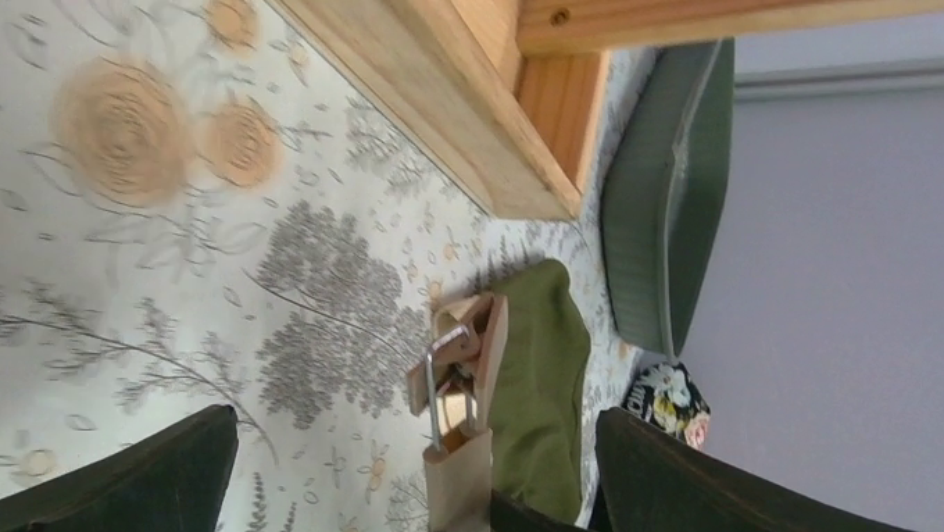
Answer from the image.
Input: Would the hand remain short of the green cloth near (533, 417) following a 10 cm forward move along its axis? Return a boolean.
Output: True
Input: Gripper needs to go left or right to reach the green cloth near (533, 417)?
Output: Right
